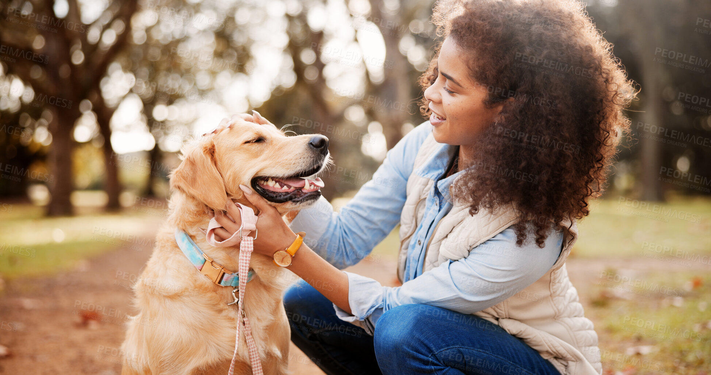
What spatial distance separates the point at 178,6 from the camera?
1323cm

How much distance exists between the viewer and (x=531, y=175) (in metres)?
2.07

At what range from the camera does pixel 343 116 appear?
12.2 metres

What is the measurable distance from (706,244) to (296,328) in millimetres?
7269

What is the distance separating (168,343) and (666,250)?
7.33m

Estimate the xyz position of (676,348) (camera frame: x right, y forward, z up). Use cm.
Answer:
(242, 348, -121)

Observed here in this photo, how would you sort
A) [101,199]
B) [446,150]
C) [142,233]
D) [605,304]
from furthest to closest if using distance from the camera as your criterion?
[101,199]
[142,233]
[605,304]
[446,150]

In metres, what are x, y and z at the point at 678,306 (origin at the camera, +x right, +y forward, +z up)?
(3.04, 4.35, -1.12)

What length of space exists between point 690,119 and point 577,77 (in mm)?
20580

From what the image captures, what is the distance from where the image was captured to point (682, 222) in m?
9.52

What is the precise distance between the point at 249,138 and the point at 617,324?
3.74 metres

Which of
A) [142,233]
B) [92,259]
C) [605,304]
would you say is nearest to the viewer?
[605,304]

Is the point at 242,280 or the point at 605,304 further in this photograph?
the point at 605,304

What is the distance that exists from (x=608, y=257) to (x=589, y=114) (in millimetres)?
5875

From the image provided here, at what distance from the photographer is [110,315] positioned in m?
4.71

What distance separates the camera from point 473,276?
203 cm

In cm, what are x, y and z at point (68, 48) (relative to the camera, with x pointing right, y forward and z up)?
(-767, 1232, 371)

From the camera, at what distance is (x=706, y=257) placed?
250 inches

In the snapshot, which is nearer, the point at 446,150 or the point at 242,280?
the point at 242,280

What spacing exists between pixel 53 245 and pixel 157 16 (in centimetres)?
933

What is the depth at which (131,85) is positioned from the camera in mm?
18266

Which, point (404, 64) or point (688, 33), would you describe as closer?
point (404, 64)

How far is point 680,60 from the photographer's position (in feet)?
57.0
